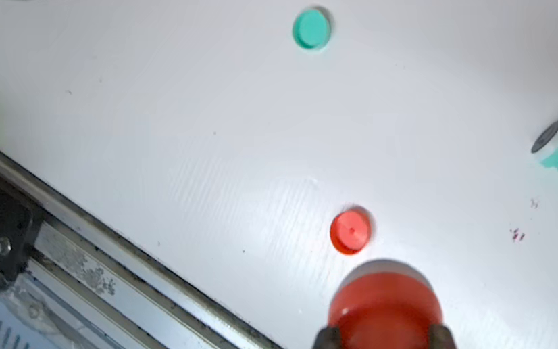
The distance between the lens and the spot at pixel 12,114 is 0.447 metres.
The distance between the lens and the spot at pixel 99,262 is 0.409 metres.
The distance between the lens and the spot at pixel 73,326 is 0.419 metres.
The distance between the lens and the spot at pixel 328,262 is 0.316 metres.
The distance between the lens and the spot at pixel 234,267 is 0.351 metres.
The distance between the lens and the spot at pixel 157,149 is 0.378 metres.
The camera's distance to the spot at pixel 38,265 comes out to 0.439 metres.
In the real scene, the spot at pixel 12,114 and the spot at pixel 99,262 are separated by 0.147 metres, point to point.
